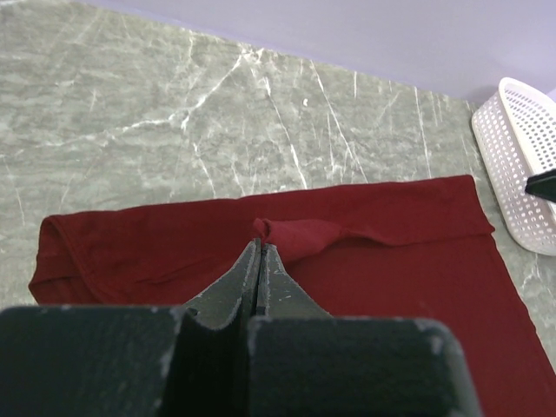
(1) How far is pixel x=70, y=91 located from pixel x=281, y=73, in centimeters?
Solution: 27.8 cm
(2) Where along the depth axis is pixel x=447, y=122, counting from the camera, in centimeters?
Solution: 65.9 cm
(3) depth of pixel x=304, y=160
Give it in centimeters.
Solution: 45.3 cm
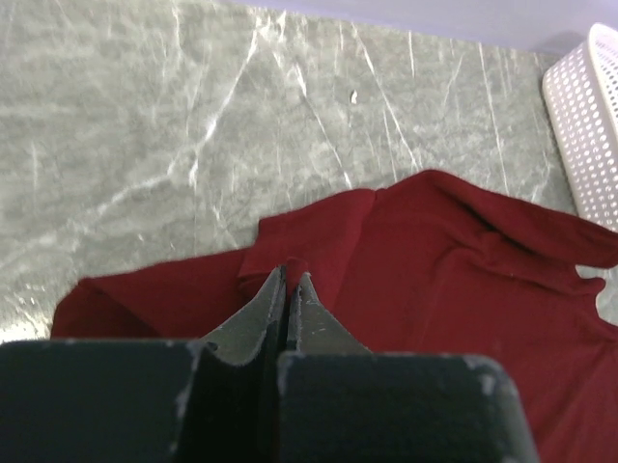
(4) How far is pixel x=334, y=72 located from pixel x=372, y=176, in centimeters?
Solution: 11.0 cm
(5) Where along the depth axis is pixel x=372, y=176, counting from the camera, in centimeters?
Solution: 36.8 cm
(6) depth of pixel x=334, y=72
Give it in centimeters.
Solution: 37.4 cm
